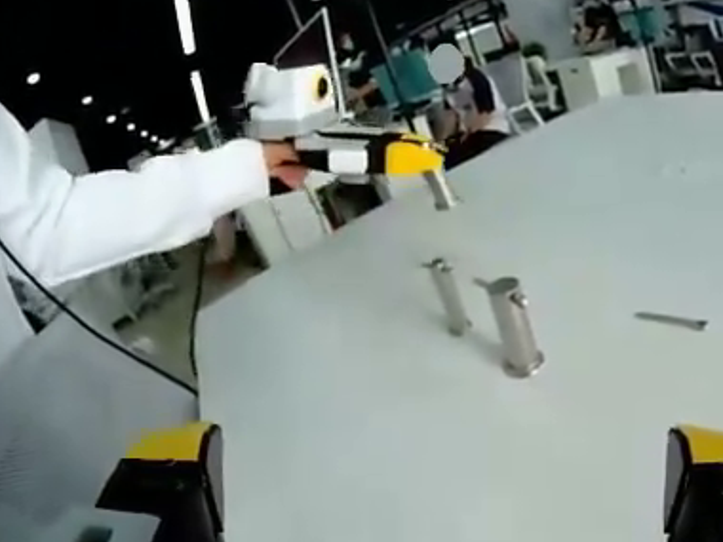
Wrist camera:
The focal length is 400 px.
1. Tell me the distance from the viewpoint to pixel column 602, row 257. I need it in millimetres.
306 mm
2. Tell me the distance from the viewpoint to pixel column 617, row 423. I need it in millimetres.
171 mm
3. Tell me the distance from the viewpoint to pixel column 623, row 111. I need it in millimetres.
739 mm
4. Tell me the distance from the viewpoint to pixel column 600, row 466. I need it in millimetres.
155 mm
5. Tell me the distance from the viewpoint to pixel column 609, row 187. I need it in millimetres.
422 mm
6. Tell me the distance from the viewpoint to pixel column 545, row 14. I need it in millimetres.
4245 mm
